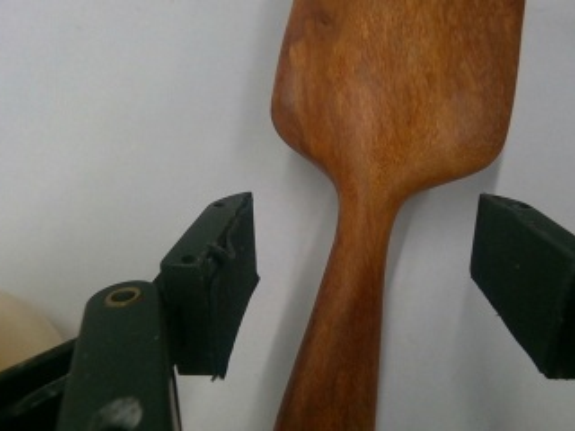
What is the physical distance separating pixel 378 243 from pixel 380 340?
0.032m

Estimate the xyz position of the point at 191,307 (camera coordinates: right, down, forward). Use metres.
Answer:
(-0.017, 0.017, 0.072)

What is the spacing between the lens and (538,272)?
73 millimetres

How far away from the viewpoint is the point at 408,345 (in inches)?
5.30

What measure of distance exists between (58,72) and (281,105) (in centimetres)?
13.2

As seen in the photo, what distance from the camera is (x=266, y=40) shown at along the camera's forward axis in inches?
7.50

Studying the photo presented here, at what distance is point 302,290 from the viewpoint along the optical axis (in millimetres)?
147

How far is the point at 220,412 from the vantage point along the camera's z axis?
0.137 m

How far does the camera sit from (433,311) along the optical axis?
0.137m

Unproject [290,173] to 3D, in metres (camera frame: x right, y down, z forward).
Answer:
(0.001, -0.018, 0.164)

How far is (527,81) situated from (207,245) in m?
0.164

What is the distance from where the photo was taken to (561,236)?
72 mm

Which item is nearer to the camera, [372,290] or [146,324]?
[146,324]

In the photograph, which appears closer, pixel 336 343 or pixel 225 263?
pixel 225 263

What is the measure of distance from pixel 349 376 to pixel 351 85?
94 millimetres

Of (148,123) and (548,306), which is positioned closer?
(548,306)

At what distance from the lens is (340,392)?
11.6 cm

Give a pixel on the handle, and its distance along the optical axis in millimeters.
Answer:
[349, 297], 122 millimeters
